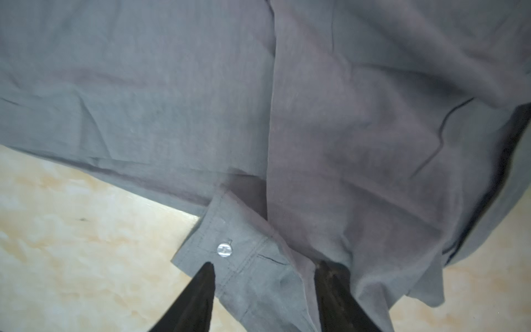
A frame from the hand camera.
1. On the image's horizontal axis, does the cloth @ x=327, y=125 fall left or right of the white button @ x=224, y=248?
right
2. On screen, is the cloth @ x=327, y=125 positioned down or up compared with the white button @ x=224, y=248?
up
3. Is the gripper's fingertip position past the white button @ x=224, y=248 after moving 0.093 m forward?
yes
